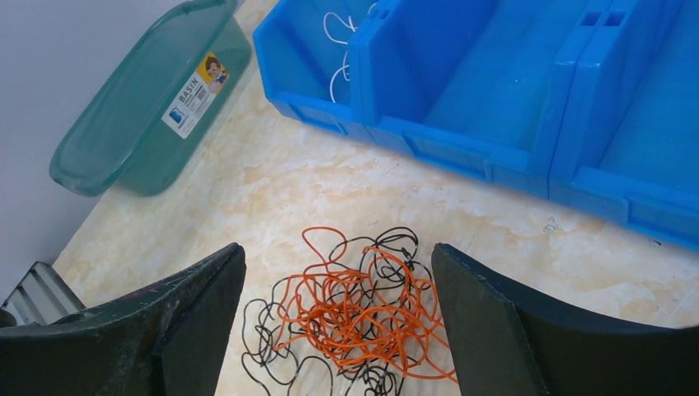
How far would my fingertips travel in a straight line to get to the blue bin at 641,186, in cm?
~16.8 cm.

